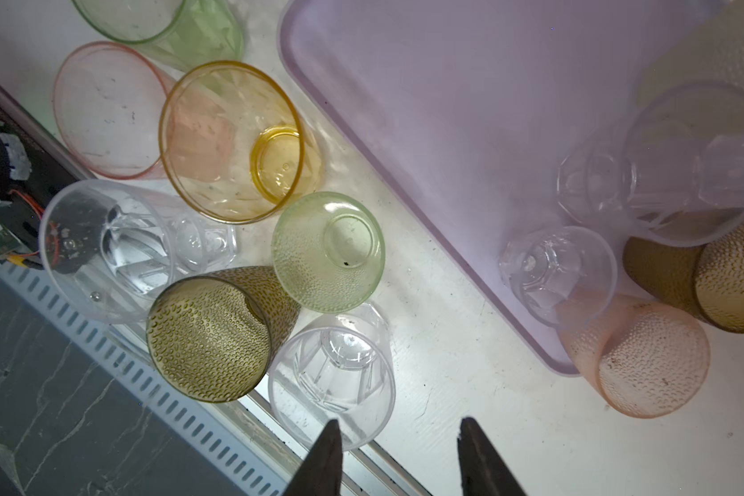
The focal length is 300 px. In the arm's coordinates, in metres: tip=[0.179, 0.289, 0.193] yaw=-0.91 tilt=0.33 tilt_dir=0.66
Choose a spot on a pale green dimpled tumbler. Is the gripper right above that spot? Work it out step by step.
Pale green dimpled tumbler: pixel (328, 238)
Where the gripper would land: (402, 296)
Gap right in the image ≈ -0.047 m
Gap up in the image ≈ 0.053 m
Image right, in the arm's axes = (cos(yaw), sin(yaw)) = (cos(-0.91), sin(-0.91)) = (0.614, -0.790)
Image up, in the arm's axes = (-sin(yaw), cos(yaw)) = (0.790, 0.614)
Move = gap right × image right + gap up × image up = -0.047 × (0.614, -0.790) + 0.053 × (0.790, 0.614) = (0.013, 0.070) m
New position = tip + move = (0.179, 0.289) + (0.013, 0.070) = (0.192, 0.359) m
Length of the move = √(0.013² + 0.070²) = 0.071 m
Lined up (within 0.02 m)? 0.071 ≥ 0.02, so no
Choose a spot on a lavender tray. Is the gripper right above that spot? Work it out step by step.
Lavender tray: pixel (462, 88)
Where the gripper would land: (402, 296)
Gap right in the image ≈ 0.048 m
Gap up in the image ≈ 0.165 m
Image right, in the arm's axes = (cos(yaw), sin(yaw)) = (cos(-0.91), sin(-0.91)) = (0.614, -0.790)
Image up, in the arm's axes = (-sin(yaw), cos(yaw)) = (0.790, 0.614)
Move = gap right × image right + gap up × image up = 0.048 × (0.614, -0.790) + 0.165 × (0.790, 0.614) = (0.160, 0.063) m
New position = tip + move = (0.179, 0.289) + (0.160, 0.063) = (0.339, 0.352) m
Length of the move = √(0.160² + 0.063²) = 0.172 m
Lined up (within 0.02 m)? 0.172 ≥ 0.02, so no
